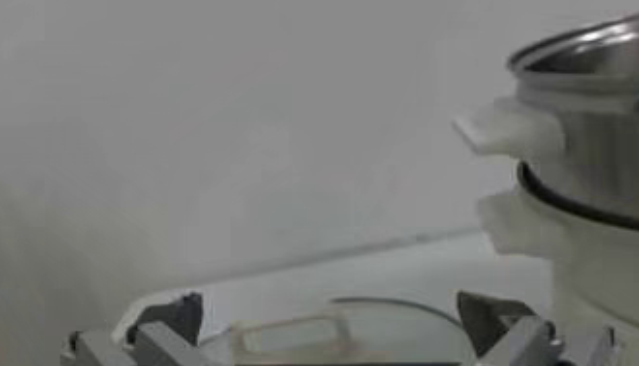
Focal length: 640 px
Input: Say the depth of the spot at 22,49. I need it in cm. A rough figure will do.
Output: 69 centimeters.
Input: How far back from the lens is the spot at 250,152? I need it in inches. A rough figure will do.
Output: 28 inches.
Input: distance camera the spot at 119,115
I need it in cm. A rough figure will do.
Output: 71 centimeters.
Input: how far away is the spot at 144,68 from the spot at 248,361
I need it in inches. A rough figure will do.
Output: 14 inches.
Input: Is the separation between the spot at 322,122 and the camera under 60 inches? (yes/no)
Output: Yes.
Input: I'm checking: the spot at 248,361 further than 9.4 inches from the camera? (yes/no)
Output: Yes.
